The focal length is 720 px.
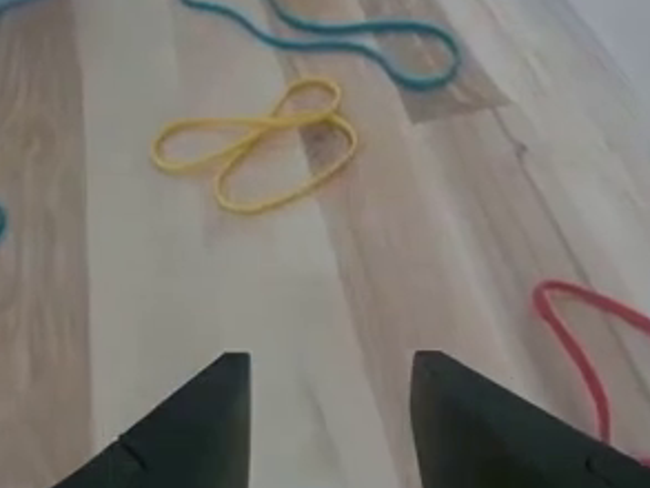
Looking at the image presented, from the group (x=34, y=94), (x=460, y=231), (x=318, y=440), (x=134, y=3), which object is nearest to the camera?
(x=318, y=440)

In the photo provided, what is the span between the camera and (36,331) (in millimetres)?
239

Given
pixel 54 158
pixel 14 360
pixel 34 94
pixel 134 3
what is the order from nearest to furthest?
pixel 14 360
pixel 54 158
pixel 34 94
pixel 134 3

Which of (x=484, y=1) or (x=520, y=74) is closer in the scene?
(x=520, y=74)

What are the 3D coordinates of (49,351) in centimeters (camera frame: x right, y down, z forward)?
(-9.2, 3.6, 23.4)

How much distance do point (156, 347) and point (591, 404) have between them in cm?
13.4

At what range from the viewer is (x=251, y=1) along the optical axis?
1.124ft

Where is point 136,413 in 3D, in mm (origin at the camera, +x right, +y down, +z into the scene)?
(-59, 53, 219)

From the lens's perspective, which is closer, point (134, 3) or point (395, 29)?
point (395, 29)

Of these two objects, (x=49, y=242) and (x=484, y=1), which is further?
(x=484, y=1)

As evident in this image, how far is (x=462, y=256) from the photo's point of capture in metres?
0.25

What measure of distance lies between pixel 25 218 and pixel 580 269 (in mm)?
201

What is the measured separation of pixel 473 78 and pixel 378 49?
43mm

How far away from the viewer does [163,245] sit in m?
0.26

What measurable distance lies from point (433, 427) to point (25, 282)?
198 millimetres

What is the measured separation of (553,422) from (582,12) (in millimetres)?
280

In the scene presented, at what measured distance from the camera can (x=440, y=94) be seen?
0.970 feet

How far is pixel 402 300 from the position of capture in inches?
9.41

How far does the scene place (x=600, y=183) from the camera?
0.866 feet

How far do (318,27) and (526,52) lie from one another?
90 mm

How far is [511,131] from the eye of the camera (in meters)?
0.28

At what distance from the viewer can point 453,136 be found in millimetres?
282

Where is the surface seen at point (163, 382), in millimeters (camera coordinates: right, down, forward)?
(-52, 44, 225)
